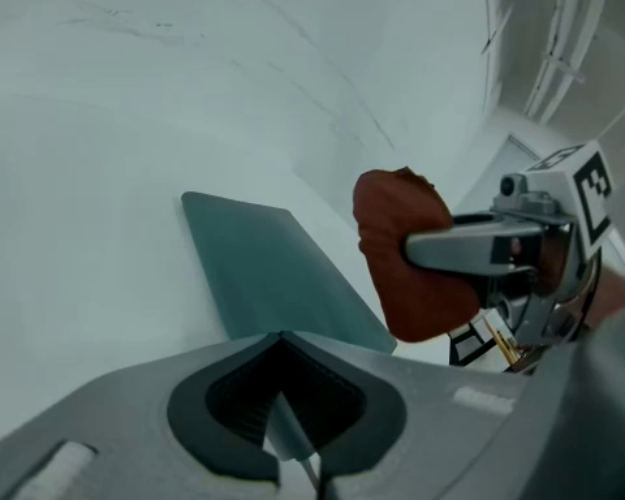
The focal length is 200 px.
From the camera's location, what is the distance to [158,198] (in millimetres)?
150

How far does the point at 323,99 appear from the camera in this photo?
1.498 ft

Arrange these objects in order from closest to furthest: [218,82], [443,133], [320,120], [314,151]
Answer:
[218,82] → [320,120] → [314,151] → [443,133]

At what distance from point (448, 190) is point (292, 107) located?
2.243 m

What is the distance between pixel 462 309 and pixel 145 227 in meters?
0.254

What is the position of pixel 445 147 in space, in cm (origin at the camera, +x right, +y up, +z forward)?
(109.5, 79.2, 133.3)

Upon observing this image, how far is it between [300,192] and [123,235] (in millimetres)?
386

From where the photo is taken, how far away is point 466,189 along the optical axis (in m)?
1.899

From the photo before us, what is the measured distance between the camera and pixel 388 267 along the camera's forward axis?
14.9 cm

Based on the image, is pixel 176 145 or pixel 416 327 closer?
pixel 416 327

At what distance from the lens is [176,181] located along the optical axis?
0.184 m

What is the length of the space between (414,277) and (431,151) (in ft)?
4.854

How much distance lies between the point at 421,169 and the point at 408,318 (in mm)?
1498

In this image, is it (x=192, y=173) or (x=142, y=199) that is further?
(x=192, y=173)

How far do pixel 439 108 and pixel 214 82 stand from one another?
3.828 feet

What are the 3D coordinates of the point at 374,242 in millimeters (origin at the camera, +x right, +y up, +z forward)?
(50, 5, 157)

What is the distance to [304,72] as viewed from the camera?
365 millimetres

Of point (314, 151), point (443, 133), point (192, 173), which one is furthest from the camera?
point (443, 133)

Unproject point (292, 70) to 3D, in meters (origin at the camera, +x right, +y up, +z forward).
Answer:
(-0.034, 0.411, 0.348)

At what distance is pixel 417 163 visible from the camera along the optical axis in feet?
3.858

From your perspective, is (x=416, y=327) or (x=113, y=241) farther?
(x=416, y=327)

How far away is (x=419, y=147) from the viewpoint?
3.418ft

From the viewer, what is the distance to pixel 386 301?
154 millimetres
